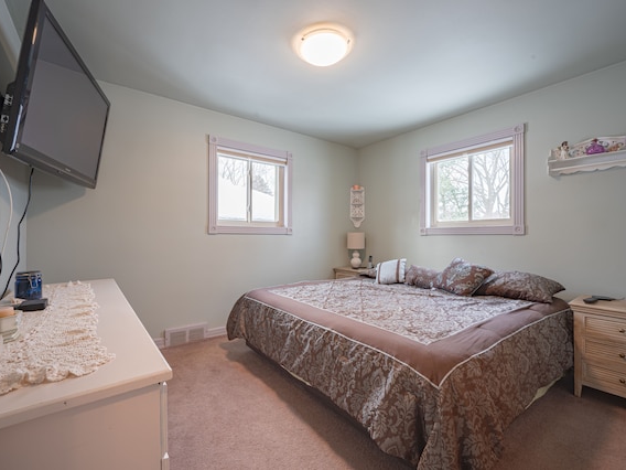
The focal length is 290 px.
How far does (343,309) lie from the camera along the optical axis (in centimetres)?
209

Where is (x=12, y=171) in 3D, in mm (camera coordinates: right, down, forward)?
(-1865, -394, 1773)

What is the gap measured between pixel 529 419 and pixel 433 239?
7.06ft

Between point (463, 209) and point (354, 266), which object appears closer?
point (463, 209)

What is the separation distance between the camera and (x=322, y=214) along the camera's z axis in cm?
432

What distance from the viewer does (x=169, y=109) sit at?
3.03m

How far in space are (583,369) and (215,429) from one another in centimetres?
259

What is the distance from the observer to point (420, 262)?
380 centimetres

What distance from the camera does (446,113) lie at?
3370 mm

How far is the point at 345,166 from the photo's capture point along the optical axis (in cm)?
460

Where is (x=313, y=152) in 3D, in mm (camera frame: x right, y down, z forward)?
(11, -1205, 4231)

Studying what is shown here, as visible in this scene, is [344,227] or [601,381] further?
[344,227]

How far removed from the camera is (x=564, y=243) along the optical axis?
2683mm

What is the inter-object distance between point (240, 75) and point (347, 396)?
266 centimetres

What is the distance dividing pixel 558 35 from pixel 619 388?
2.47 meters

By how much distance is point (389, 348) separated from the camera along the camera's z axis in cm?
144

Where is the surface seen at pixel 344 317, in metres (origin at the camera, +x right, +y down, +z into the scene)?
(0.21, 0.54, 1.90)

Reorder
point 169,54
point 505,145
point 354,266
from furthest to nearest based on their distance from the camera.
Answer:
point 354,266
point 505,145
point 169,54

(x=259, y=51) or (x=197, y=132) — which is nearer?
(x=259, y=51)

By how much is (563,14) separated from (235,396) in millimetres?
3389

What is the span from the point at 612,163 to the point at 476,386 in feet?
7.99

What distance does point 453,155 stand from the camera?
3509mm

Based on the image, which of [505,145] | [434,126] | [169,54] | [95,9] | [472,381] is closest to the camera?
[472,381]
